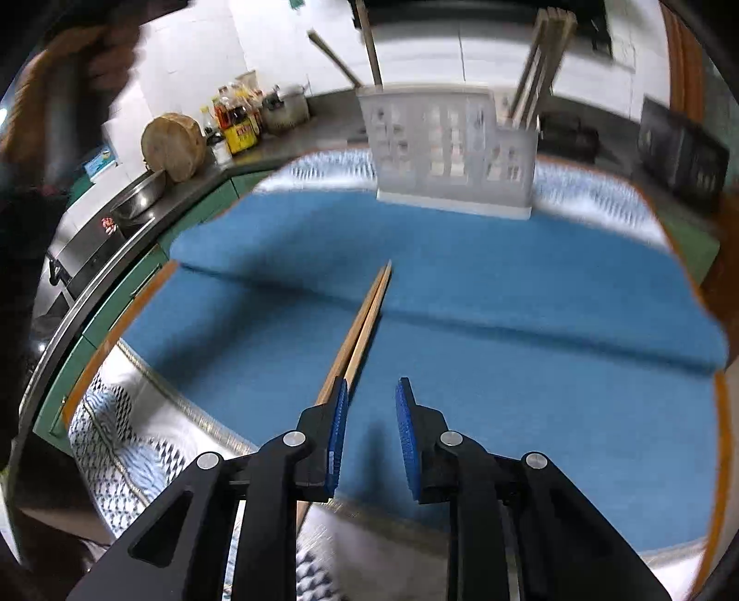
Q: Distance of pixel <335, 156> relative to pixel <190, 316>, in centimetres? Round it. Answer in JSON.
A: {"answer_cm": 39}
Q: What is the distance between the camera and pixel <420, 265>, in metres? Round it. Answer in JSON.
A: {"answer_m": 0.25}
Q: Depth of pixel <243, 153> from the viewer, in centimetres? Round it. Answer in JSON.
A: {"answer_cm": 86}
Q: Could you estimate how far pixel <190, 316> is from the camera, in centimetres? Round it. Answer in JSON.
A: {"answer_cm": 27}
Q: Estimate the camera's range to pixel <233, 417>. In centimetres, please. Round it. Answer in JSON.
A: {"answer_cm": 19}
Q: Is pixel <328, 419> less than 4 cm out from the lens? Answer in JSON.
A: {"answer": false}
